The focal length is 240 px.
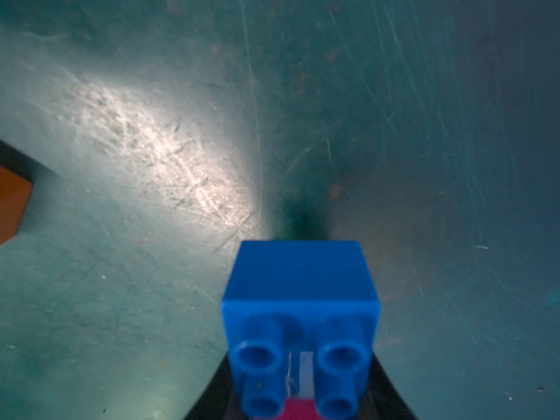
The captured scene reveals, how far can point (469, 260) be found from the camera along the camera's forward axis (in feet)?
0.375

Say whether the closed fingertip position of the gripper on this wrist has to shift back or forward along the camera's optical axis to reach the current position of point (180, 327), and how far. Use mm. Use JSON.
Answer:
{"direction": "forward", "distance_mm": 40}

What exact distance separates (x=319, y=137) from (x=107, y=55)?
77 mm

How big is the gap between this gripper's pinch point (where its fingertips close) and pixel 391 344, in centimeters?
7.8

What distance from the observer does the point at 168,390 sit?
0.528 ft

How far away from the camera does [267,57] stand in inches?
3.14

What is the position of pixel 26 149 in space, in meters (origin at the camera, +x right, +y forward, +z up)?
(-0.097, 0.095, 0.022)

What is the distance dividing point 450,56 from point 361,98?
32 millimetres

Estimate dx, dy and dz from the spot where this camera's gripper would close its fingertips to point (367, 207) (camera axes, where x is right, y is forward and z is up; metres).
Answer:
(0.029, 0.007, 0.050)

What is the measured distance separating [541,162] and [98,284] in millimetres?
209

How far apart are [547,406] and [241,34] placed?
301mm

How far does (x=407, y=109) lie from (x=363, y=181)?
0.030 meters

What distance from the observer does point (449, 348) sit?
0.465 ft

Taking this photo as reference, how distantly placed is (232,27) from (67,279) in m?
0.133

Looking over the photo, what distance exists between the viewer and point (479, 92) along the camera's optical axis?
0.082 meters

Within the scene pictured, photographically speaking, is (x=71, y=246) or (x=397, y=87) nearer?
(x=397, y=87)

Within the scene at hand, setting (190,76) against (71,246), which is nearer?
(190,76)

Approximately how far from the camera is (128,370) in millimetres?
152

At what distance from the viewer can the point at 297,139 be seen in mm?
91

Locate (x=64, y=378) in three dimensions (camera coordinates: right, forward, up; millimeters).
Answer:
(-133, 156, -98)

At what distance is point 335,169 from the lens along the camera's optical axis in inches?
3.77

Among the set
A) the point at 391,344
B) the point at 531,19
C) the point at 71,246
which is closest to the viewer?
the point at 531,19

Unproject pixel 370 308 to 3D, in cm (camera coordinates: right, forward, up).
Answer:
(2.4, 6.1, -2.4)

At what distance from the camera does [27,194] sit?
0.102 m

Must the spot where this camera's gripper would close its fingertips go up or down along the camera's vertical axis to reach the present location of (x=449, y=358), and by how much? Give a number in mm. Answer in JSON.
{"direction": "down", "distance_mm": 40}

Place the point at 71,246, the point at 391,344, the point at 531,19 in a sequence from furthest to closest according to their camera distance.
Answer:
the point at 391,344 → the point at 71,246 → the point at 531,19

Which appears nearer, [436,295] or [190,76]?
[190,76]
